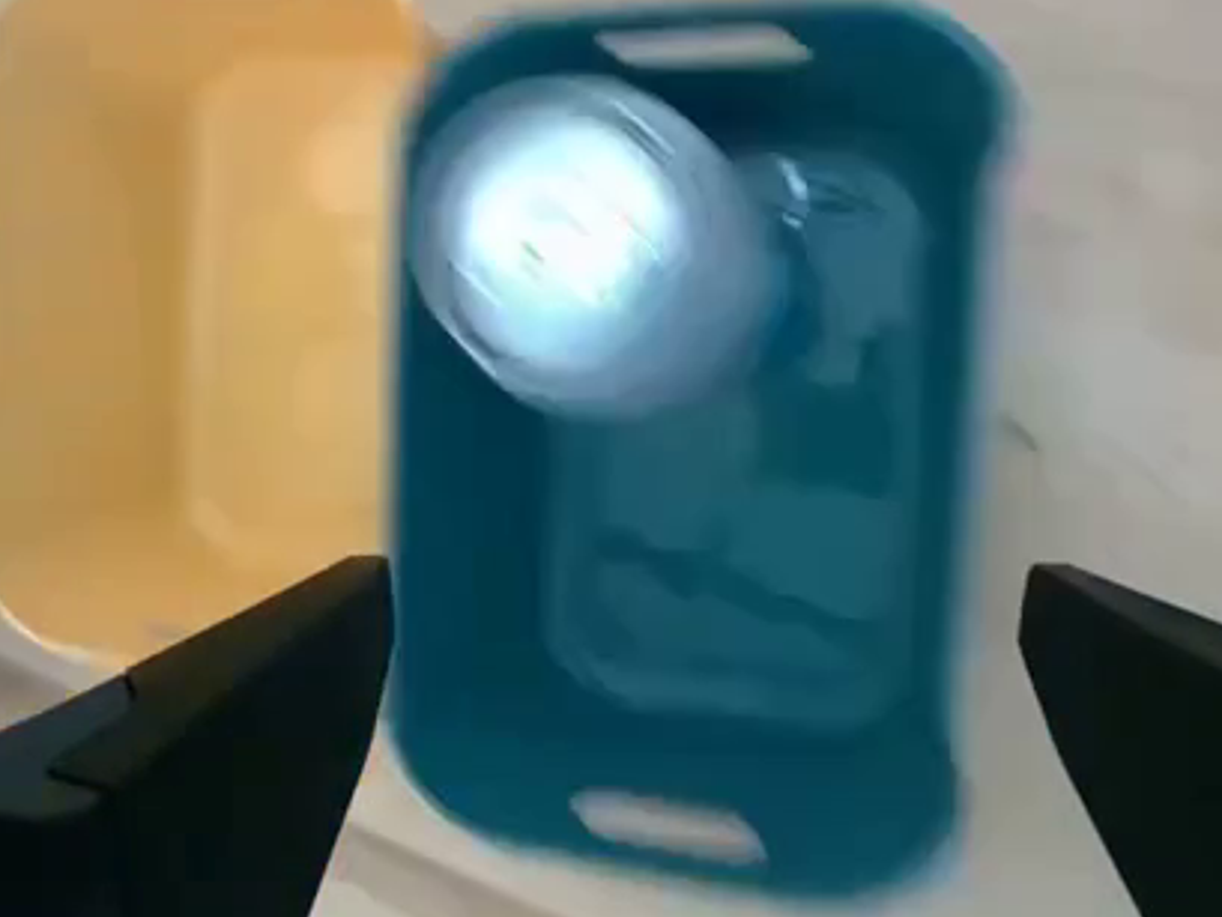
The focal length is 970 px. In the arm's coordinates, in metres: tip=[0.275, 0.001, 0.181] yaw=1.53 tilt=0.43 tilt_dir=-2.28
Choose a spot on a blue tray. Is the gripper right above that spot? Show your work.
Blue tray: at (679, 569)
Spot straight below the gripper: (869, 429)
Error right in the picture ≈ -0.056 m
Error up in the picture ≈ -0.046 m
Picture right, in the arm's axes = (cos(yaw), sin(yaw)) = (cos(1.53), sin(1.53)) = (0.041, 0.999)
Picture up, in the arm's axes = (-sin(yaw), cos(yaw)) = (-0.999, 0.041)
Move = error right × picture right + error up × picture up = -0.056 × (0.041, 0.999) + (-0.046) × (-0.999, 0.041) = (0.044, -0.058) m
New position = tip + move = (0.275, 0.001) + (0.044, -0.058) = (0.319, -0.057) m
Distance to move = √(0.044² + (-0.058)²) = 0.073 m
Lined up (within 0.02 m)? 0.073 ≥ 0.02, so no
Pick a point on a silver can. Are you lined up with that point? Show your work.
Silver can: at (593, 252)
Spot straight below the gripper: (869, 429)
Error right in the picture ≈ -0.038 m
Error up in the picture ≈ 0.042 m
Picture right, in the arm's axes = (cos(yaw), sin(yaw)) = (cos(1.53), sin(1.53)) = (0.041, 0.999)
Picture up, in the arm's axes = (-sin(yaw), cos(yaw)) = (-0.999, 0.041)
Move = error right × picture right + error up × picture up = -0.038 × (0.041, 0.999) + 0.042 × (-0.999, 0.041) = (-0.044, -0.036) m
New position = tip + move = (0.275, 0.001) + (-0.044, -0.036) = (0.231, -0.035) m
Distance to move = √((-0.044)² + (-0.036)²) = 0.057 m
Lined up (within 0.02 m)? 0.057 ≥ 0.02, so no
